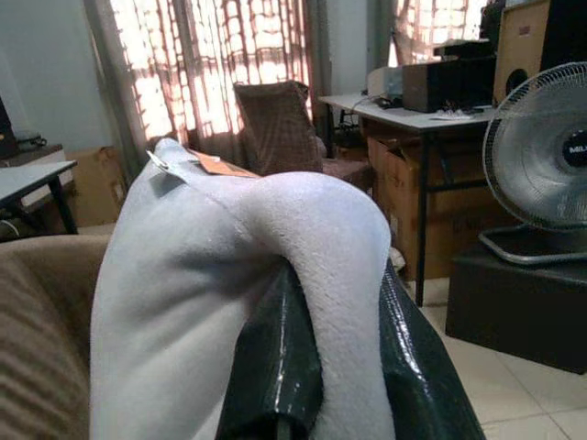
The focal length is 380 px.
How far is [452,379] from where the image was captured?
0.061 meters

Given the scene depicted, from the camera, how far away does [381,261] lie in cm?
7.2

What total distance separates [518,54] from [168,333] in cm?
137.0

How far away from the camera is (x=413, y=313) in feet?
0.223

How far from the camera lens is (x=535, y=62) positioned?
1079 millimetres

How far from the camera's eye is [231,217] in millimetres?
103

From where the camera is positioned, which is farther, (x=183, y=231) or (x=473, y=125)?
(x=473, y=125)

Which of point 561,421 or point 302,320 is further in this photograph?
point 561,421

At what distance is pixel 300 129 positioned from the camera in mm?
1376

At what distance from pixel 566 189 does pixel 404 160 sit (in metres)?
0.539

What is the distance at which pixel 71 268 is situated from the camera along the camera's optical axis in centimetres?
61.6

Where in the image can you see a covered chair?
(281,124)

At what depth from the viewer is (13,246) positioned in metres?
0.596

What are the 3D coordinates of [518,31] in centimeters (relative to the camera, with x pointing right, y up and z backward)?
(67.5, 57.8, -113.2)

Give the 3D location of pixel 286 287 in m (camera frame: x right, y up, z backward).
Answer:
(-0.002, -0.012, -0.066)

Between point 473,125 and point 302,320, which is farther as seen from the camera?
point 473,125

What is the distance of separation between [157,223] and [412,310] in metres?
0.092
